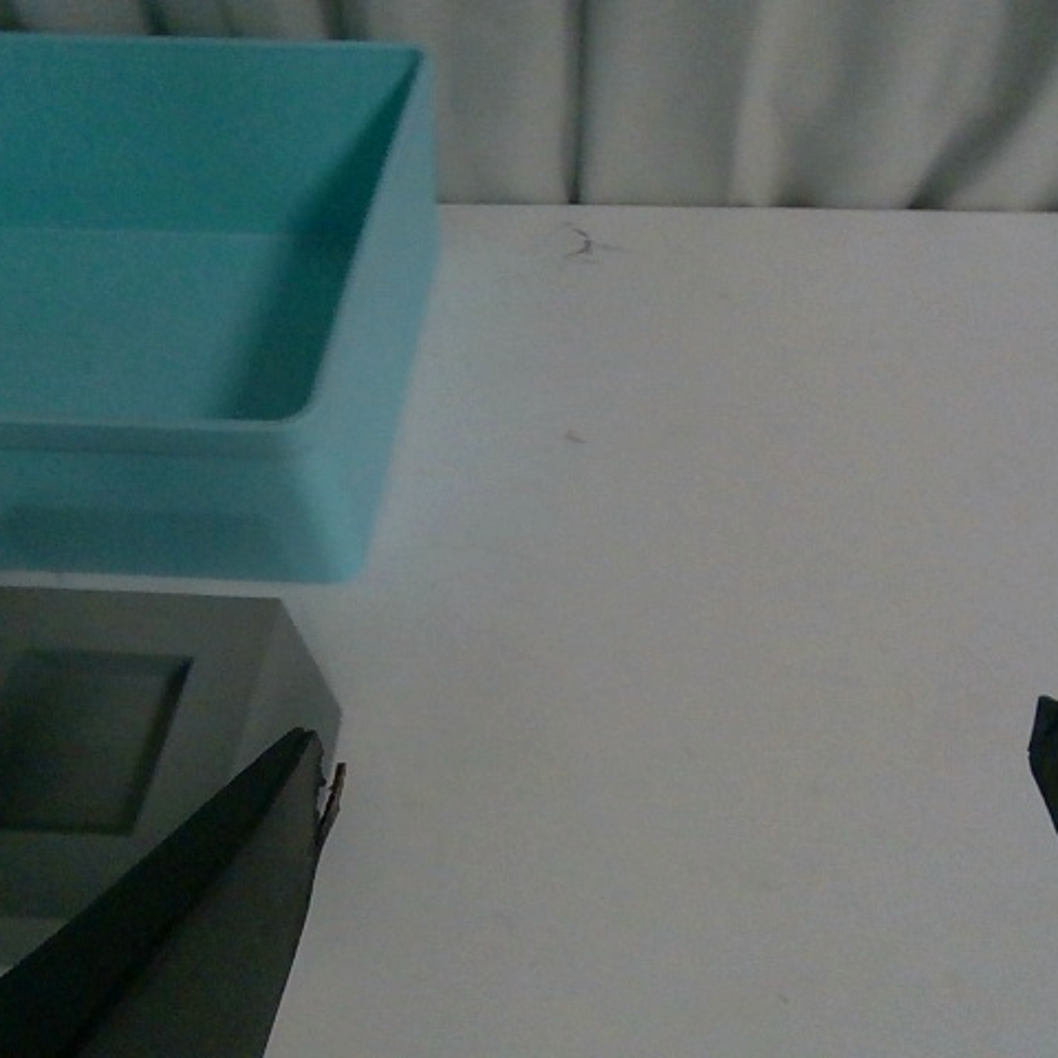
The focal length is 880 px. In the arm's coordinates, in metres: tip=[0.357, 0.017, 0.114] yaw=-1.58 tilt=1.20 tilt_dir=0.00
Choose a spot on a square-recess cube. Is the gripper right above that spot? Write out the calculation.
Square-recess cube: at (84, 761)
Spot straight below the gripper: (594, 1046)
Offset right in the image ≈ -0.136 m
Offset up in the image ≈ 0.051 m
Image right, in the arm's axes = (cos(yaw), sin(yaw)) = (cos(-1.58), sin(-1.58)) = (-0.009, -1.000)
Image up, in the arm's axes = (-sin(yaw), cos(yaw)) = (1.000, -0.009)
Move = offset right × image right + offset up × image up = -0.136 × (-0.009, -1.000) + 0.051 × (1.000, -0.009) = (0.052, 0.136) m
Goal = tip + move = (0.357, 0.017) + (0.052, 0.136) = (0.409, 0.153) m
Length of the move = √(0.052² + 0.136²) = 0.146 m
Lined up (within 0.02 m)? 0.146 ≥ 0.02, so no
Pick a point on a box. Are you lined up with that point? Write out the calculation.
Box: at (128, 483)
Spot straight below the gripper: (594, 1046)
Offset right in the image ≈ -0.156 m
Offset up in the image ≈ 0.148 m
Image right, in the arm's axes = (cos(yaw), sin(yaw)) = (cos(-1.58), sin(-1.58)) = (-0.009, -1.000)
Image up, in the arm's axes = (-sin(yaw), cos(yaw)) = (1.000, -0.009)
Move = offset right × image right + offset up × image up = -0.156 × (-0.009, -1.000) + 0.148 × (1.000, -0.009) = (0.149, 0.155) m
Goal = tip + move = (0.357, 0.017) + (0.149, 0.155) = (0.506, 0.172) m
Length of the move = √(0.149² + 0.155²) = 0.215 m
Lined up (within 0.02 m)? 0.215 ≥ 0.02, so no
